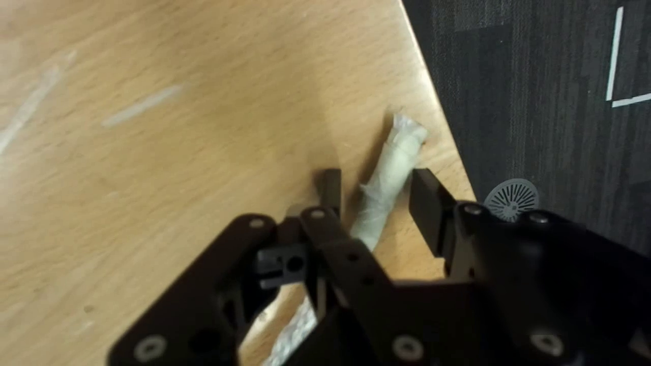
Are the camera and pixel column 143, row 42 separated by more than 6 cm? Yes.
Nearer to camera: pixel column 374, row 133, or pixel column 84, row 67? Pixel column 84, row 67.
Of pixel column 466, row 20 and pixel column 131, row 50, which is a longer way from the camera? Pixel column 466, row 20.
What's the as-the-crow-flies distance from pixel column 566, row 40 to pixel column 602, row 92? 23.3 cm.
Tell me how far into the scene pixel column 566, row 40 sits, measured from the camera. 110.5 cm.
